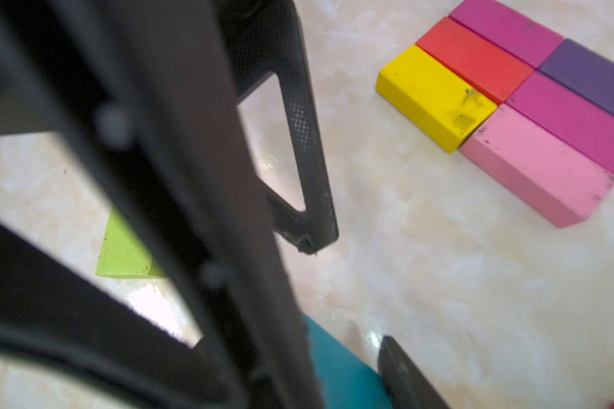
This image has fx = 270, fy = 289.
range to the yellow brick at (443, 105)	6.0 inches
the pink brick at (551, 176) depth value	5.2 inches
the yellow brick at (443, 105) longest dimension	2.3 inches
